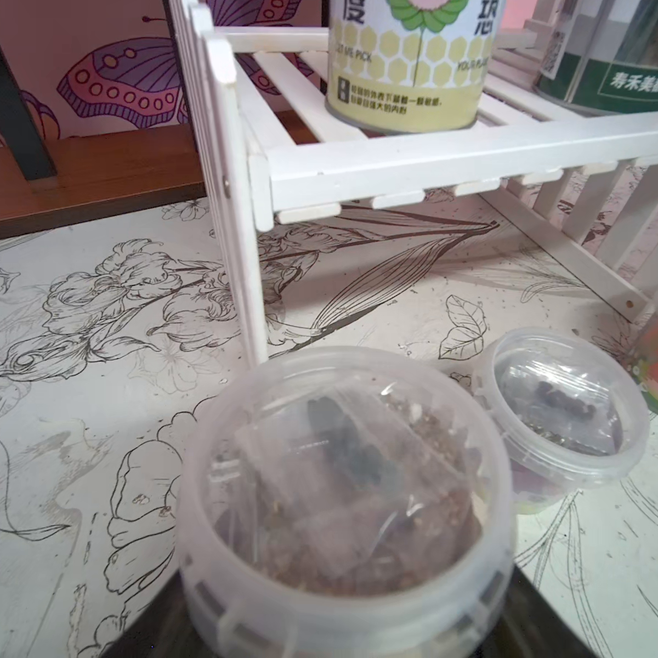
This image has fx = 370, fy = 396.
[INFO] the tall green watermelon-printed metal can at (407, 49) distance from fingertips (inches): 6
